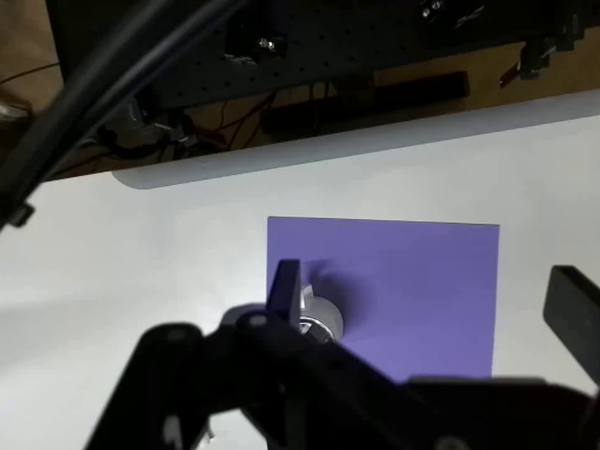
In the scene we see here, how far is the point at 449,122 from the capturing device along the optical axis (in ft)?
2.00

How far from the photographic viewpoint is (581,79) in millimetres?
1374

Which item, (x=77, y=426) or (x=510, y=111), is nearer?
(x=510, y=111)

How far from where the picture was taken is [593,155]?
576 millimetres

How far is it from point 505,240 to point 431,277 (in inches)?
4.48

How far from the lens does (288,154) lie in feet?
2.14

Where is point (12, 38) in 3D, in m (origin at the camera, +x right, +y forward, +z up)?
(-1.035, 1.770, 0.677)

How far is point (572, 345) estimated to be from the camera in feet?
0.45

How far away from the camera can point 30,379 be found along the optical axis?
760 millimetres

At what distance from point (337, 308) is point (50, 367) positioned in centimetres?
46.3

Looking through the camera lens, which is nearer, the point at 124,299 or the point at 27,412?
the point at 124,299

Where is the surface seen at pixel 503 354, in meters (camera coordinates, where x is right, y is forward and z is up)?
(0.288, 0.626, -0.184)

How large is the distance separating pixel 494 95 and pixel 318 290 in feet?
3.57

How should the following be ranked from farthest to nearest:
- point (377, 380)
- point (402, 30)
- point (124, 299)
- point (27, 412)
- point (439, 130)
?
point (27, 412)
point (124, 299)
point (439, 130)
point (402, 30)
point (377, 380)

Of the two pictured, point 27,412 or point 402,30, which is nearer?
point 402,30

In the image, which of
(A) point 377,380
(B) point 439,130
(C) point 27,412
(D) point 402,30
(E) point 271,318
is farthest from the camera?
(C) point 27,412

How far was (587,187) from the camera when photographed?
1.911 feet

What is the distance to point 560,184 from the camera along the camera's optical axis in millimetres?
587

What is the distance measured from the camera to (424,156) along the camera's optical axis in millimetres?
615

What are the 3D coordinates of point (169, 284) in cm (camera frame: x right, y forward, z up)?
(-19.3, 70.1, -8.9)

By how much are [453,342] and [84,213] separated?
1.876 ft

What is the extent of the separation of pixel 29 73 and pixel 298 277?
199.2 centimetres

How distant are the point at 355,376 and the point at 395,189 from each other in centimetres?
55.8
